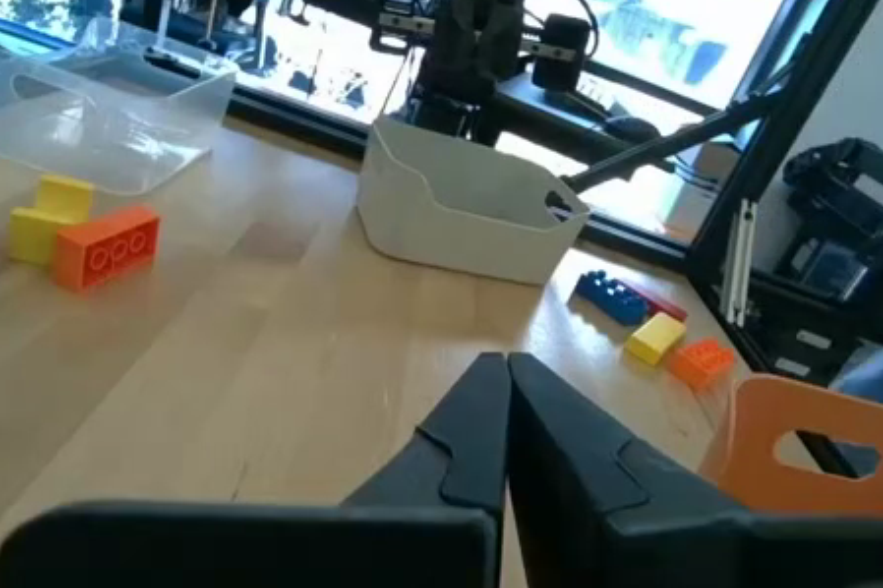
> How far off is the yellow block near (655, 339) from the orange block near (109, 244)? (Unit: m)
Estimated: 0.430 meters.
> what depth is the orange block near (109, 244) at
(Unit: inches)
Roughly 15.0 inches from the viewpoint.
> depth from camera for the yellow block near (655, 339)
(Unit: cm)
I'd say 55.3 centimeters.
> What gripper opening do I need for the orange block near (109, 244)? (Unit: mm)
Probably around 36 millimeters.
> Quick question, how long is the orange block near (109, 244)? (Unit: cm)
I'd guess 6.6 centimeters.
